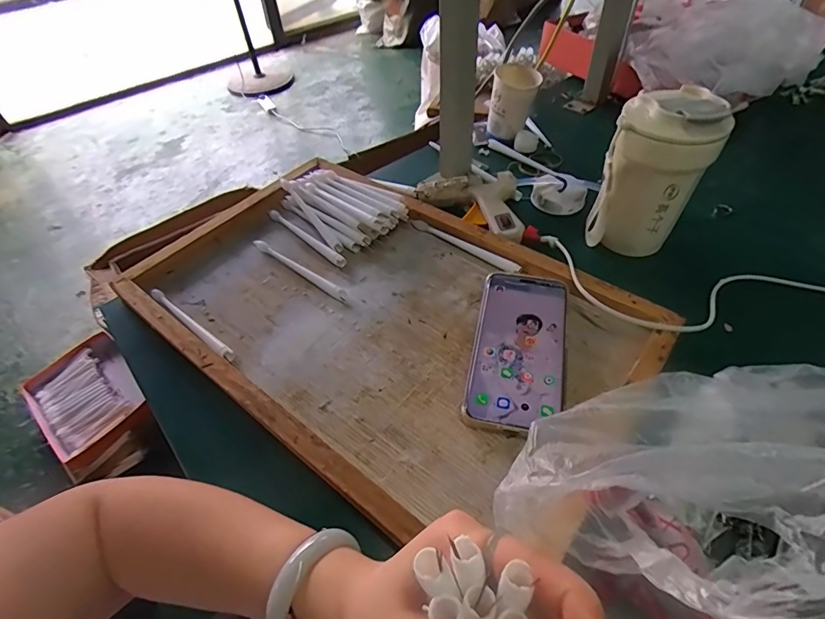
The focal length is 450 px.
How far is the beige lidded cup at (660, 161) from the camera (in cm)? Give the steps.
Opposite edges: (699, 86), (610, 251)
Actual size across the view ≈ 18.5 cm
Size in pixels = √((699 − 610)² + (251 − 86)²) = 187 px
Depth = focal length × actual size / size in pixels = 450 × 18.5 / 187 = 44.5 cm
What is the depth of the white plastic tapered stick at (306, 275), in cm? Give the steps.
Opposite edges: (253, 242), (347, 299)
Actual size across the view ≈ 11.9 cm
Size in pixels = √((347 − 253)² + (299 − 242)²) = 110 px
Depth = focal length × actual size / size in pixels = 450 × 11.9 / 110 = 48.7 cm
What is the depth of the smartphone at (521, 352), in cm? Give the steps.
Opposite edges: (533, 276), (507, 429)
Actual size across the view ≈ 13.6 cm
Size in pixels = √((533 − 507)² + (429 − 276)²) = 155 px
Depth = focal length × actual size / size in pixels = 450 × 13.6 / 155 = 39.5 cm
